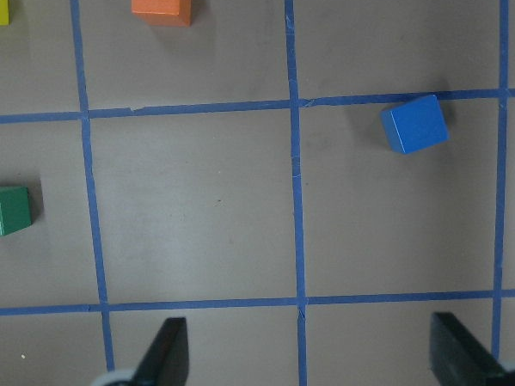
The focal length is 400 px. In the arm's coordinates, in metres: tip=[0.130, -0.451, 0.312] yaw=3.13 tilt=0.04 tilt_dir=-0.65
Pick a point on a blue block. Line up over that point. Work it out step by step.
Blue block: pixel (415, 127)
Spot straight below the gripper: (297, 210)
Offset right in the image ≈ 0.122 m
Offset up in the image ≈ 0.093 m
Image right, in the arm's axes = (cos(yaw), sin(yaw)) = (cos(3.13), sin(3.13)) = (-1.000, 0.012)
Image up, in the arm's axes = (-sin(yaw), cos(yaw)) = (-0.012, -1.000)
Move = offset right × image right + offset up × image up = 0.122 × (-1.000, 0.012) + 0.093 × (-0.012, -1.000) = (-0.123, -0.092) m
New position = tip + move = (0.130, -0.451) + (-0.123, -0.092) = (0.007, -0.543) m
Length of the move = √((-0.123)² + (-0.092)²) = 0.154 m
Lined up before the move (within 0.02 m)? 0.154 ≥ 0.02, so no
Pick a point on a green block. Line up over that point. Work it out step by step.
Green block: pixel (14, 197)
Spot straight below the gripper: (297, 210)
Offset right in the image ≈ -0.325 m
Offset up in the image ≈ 0.022 m
Image right, in the arm's axes = (cos(yaw), sin(yaw)) = (cos(3.13), sin(3.13)) = (-1.000, 0.012)
Image up, in the arm's axes = (-sin(yaw), cos(yaw)) = (-0.012, -1.000)
Move = offset right × image right + offset up × image up = -0.325 × (-1.000, 0.012) + 0.022 × (-0.012, -1.000) = (0.325, -0.026) m
New position = tip + move = (0.130, -0.451) + (0.325, -0.026) = (0.455, -0.477) m
Length of the move = √(0.325² + (-0.026)²) = 0.326 m
Lined up before the move (within 0.02 m)? 0.326 ≥ 0.02, so no
